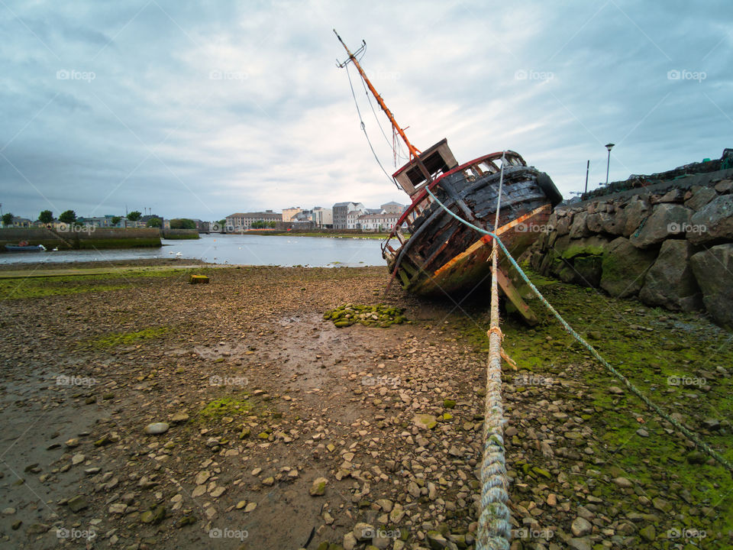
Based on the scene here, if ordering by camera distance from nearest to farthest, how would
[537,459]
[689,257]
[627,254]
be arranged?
[537,459] < [689,257] < [627,254]

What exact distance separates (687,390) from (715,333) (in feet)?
9.68

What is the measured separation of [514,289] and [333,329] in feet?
17.4

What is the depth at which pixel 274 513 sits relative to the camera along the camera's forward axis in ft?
11.2

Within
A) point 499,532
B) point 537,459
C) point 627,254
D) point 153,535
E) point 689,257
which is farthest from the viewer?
point 627,254

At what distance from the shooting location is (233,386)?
20.3 ft

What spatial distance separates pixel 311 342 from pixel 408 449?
16.5ft

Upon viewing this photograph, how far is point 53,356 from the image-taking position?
770 cm

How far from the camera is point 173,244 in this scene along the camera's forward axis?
71.1m

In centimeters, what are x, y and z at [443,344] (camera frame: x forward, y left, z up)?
(800, -191, -172)

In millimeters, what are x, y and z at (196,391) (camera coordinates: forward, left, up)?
(5980, 3160, -2166)

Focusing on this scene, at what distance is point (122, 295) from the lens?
14758 mm

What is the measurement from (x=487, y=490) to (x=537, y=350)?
233 inches

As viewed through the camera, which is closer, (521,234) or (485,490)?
(485,490)

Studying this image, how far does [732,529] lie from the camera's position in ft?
9.32

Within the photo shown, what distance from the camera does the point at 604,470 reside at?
144 inches

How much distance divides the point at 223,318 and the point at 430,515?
9.60 m

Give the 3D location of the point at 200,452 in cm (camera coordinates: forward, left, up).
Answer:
(431, 223, -238)

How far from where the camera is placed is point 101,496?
3605mm

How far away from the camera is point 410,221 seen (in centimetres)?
1233

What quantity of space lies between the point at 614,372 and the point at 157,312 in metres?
13.1

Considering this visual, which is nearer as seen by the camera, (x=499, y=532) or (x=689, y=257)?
(x=499, y=532)

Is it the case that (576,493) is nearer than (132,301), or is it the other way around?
(576,493)
